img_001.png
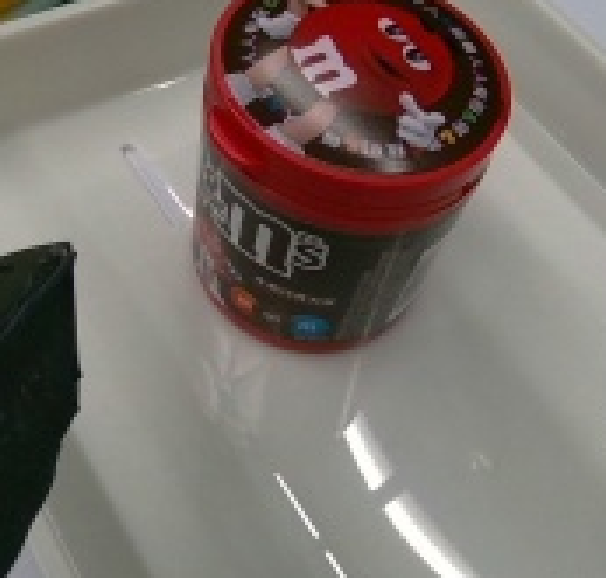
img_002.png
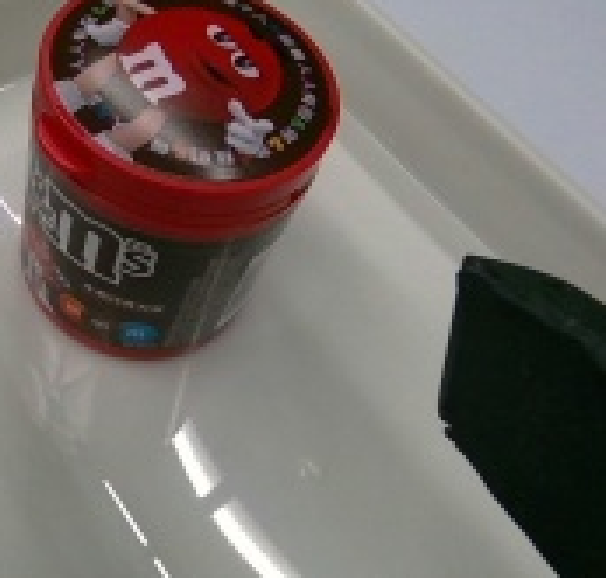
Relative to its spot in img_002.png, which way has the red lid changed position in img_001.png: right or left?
right

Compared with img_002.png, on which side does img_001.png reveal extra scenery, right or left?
left

